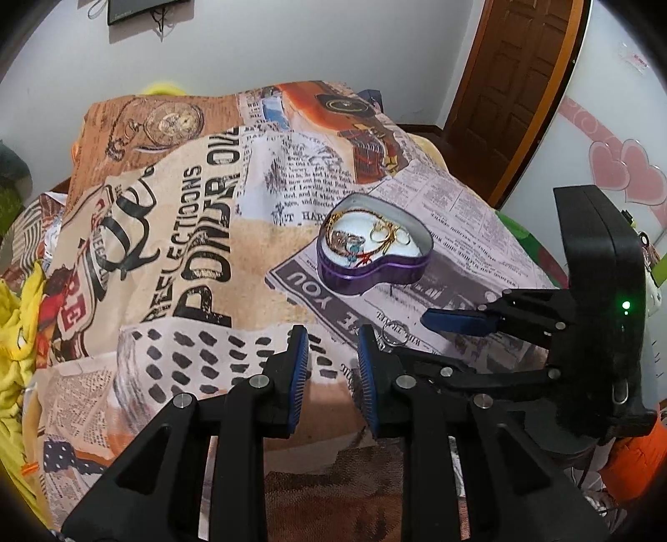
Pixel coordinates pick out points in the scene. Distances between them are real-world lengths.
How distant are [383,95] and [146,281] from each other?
1.832 m

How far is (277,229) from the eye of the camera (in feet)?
0.795

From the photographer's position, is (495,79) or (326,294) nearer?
(326,294)

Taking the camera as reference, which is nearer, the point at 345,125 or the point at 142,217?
the point at 142,217

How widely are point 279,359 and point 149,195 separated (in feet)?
0.858

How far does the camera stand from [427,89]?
1539 millimetres

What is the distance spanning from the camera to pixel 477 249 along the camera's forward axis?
0.259 metres

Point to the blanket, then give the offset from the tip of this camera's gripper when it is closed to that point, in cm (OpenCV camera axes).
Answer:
(200, 233), offset (-11.0, -6.4, 5.8)

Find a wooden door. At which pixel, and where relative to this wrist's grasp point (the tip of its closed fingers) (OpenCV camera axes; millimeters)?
(512, 84), offset (1244, -1323, 962)

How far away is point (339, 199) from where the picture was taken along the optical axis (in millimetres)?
293

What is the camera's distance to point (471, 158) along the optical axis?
1.719 metres

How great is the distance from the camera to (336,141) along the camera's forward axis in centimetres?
35.3

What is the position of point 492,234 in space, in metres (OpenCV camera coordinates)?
(0.208, -0.046, 0.289)

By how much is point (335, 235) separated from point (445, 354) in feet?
0.450

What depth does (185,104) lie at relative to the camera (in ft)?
1.280

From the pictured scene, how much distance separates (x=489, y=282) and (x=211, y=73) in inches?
54.75

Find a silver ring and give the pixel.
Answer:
[394,333]

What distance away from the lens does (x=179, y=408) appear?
0.198 ft

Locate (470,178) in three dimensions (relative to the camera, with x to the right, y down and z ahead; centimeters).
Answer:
(98.2, -65.7, 159.0)

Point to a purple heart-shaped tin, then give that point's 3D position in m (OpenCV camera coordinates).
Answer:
[367,277], at (0.026, 0.006, 0.203)

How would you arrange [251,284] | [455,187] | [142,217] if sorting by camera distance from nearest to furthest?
[251,284] → [142,217] → [455,187]
